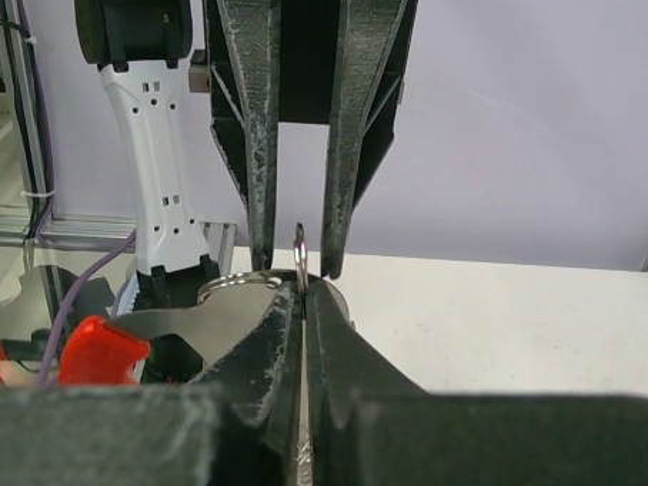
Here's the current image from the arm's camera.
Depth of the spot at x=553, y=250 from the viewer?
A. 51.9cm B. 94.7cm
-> B
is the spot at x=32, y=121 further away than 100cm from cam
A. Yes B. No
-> B
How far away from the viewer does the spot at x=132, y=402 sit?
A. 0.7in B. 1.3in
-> B
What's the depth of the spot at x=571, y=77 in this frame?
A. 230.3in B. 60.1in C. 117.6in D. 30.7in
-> D
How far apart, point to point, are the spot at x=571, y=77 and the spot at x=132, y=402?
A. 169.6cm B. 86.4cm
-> B
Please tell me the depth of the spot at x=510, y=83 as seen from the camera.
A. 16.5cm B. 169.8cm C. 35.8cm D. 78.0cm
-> D
